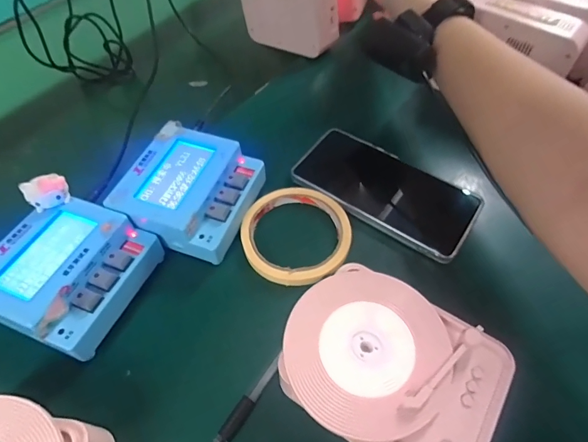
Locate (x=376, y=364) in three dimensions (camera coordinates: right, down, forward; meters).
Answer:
(0.050, 0.088, 0.243)

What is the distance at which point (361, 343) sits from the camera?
251 mm

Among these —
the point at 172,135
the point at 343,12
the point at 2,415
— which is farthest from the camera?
the point at 343,12

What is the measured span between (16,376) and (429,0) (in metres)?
0.45

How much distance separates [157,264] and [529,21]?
397 millimetres

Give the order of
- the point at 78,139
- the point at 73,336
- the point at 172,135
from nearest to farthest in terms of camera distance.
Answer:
the point at 73,336 < the point at 172,135 < the point at 78,139

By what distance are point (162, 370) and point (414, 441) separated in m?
0.18

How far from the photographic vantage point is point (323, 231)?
351 mm

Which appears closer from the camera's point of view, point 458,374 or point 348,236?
point 458,374

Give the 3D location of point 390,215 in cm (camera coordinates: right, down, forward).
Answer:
(11.2, -0.6, 46.1)

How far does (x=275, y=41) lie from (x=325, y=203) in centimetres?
27.8

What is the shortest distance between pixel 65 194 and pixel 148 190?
6.2 cm

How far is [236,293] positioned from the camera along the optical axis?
32.8 centimetres

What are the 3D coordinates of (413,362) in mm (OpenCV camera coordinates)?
(73, 86, 242)

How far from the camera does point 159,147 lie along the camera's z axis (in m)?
0.35

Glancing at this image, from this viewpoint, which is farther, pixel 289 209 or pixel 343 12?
pixel 343 12

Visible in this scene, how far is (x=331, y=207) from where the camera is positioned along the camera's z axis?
0.36m

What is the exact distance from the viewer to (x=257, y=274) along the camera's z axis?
13.09 inches

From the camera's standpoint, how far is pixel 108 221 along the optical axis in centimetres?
30.4

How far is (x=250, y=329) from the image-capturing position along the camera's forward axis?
32.0cm

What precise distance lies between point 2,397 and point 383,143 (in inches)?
15.94

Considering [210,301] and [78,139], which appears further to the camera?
[78,139]

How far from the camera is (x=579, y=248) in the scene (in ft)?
0.77
